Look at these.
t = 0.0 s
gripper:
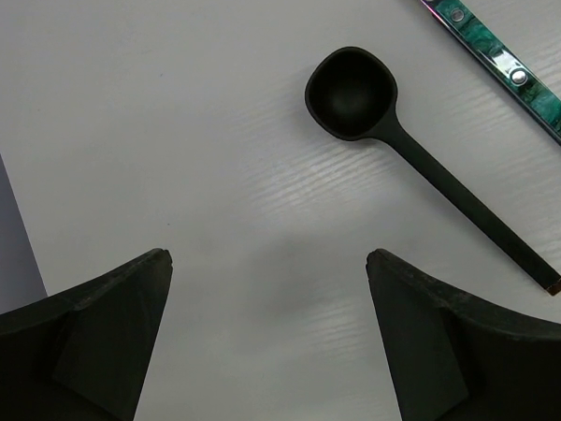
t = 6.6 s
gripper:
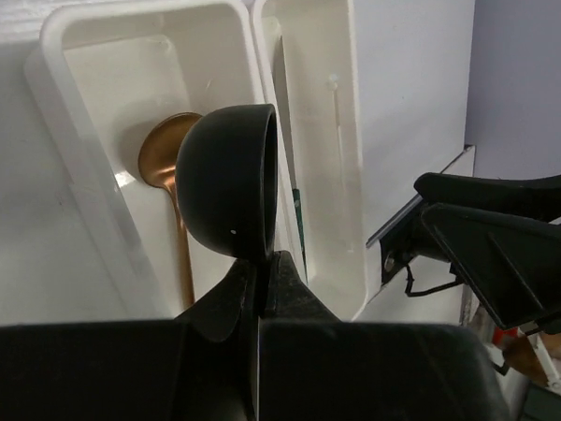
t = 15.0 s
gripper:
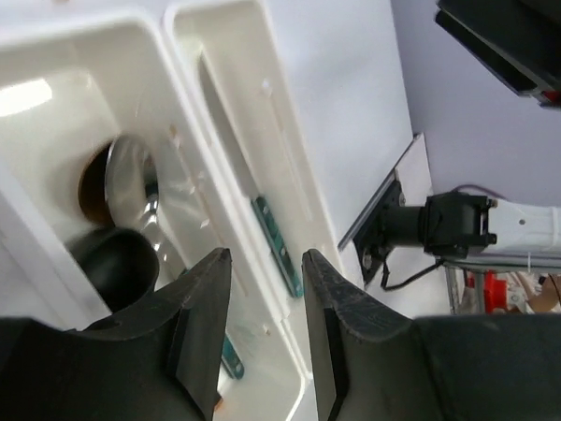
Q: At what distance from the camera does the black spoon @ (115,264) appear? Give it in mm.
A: 193
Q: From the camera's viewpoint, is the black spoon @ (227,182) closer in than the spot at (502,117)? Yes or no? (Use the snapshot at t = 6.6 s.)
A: Yes
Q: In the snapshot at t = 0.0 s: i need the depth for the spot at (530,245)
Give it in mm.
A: 199
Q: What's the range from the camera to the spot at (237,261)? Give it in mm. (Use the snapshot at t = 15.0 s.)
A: 235
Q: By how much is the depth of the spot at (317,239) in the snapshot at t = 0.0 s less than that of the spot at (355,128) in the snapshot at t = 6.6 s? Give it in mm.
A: 45
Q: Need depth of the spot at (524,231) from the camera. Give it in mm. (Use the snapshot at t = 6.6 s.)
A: 191
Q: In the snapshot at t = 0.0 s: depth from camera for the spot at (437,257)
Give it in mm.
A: 212
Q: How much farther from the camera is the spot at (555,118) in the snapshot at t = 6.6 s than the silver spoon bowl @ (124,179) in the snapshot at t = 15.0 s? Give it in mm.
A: 436
